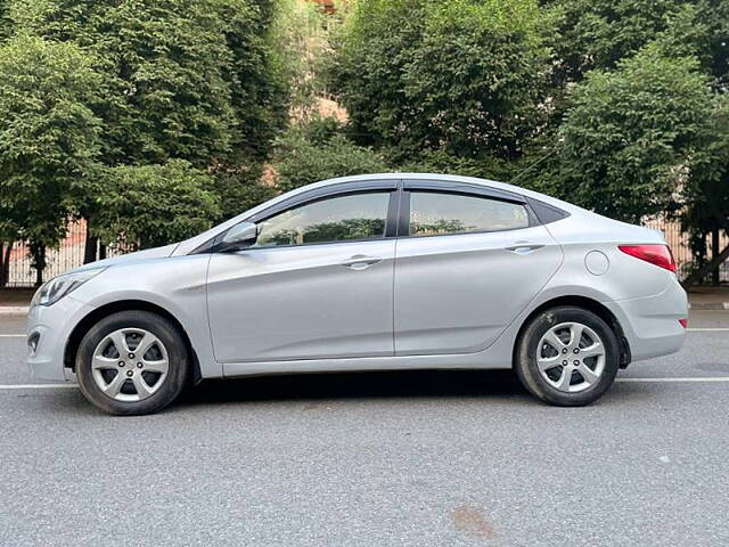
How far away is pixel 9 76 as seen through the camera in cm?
1187

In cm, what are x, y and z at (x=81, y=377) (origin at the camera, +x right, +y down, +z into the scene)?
(-205, 76, 509)

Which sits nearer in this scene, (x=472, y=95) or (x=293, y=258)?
(x=293, y=258)

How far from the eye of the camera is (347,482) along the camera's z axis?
3.91 meters

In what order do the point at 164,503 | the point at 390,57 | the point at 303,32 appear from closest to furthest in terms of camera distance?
the point at 164,503 < the point at 390,57 < the point at 303,32

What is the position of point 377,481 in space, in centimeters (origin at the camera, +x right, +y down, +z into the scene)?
(7, 116, 392)

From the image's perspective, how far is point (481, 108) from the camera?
1499 cm

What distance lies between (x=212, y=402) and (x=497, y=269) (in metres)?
2.49

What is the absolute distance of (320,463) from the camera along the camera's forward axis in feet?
13.9

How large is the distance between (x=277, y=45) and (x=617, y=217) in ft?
33.8

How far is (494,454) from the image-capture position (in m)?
4.35

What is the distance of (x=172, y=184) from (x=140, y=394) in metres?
8.73

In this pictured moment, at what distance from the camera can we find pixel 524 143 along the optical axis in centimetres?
1591

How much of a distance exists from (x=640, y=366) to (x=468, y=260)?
275 cm

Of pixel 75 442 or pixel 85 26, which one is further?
pixel 85 26

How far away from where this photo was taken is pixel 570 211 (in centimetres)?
558

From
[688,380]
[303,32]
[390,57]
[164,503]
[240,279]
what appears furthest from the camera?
[303,32]

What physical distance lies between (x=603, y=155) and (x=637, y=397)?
8121 millimetres

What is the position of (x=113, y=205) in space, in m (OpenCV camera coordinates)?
(-4.62, -1.25, 12.93)

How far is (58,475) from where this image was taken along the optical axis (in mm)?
4047

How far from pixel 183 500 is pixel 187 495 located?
74mm

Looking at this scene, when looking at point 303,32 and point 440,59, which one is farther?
point 303,32

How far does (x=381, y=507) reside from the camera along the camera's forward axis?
3564 millimetres
